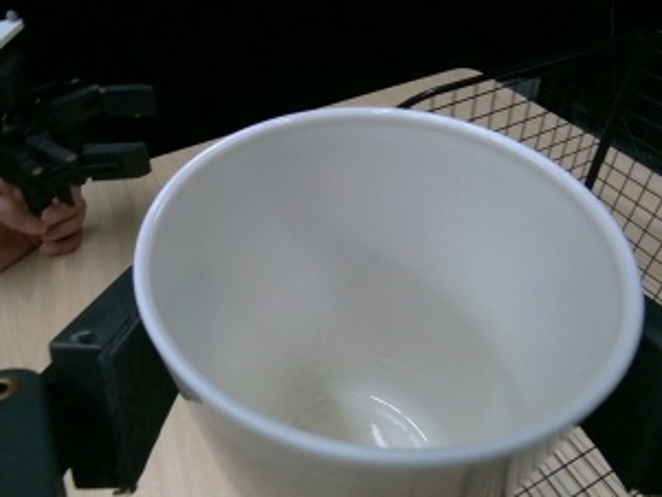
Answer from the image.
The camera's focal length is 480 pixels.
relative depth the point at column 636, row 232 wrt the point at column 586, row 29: -106.4 cm.
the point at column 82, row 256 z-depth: 39.7 cm.
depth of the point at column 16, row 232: 38.1 cm.
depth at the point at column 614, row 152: 45.7 cm.
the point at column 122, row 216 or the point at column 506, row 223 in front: The point at column 506, row 223.
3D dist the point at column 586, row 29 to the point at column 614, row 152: 124.9 cm.
